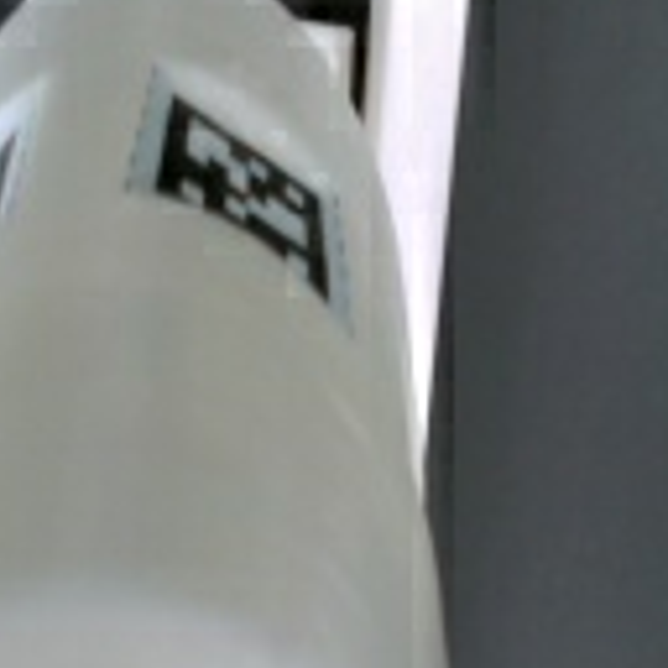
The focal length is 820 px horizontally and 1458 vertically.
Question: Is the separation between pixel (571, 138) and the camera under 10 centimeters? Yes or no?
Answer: no

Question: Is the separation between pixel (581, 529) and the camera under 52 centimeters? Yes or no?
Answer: yes

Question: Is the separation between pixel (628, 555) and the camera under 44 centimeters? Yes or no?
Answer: yes

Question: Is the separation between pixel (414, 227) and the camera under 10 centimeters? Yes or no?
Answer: no

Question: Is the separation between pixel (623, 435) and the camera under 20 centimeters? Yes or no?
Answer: no

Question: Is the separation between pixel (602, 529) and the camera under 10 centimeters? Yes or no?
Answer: no

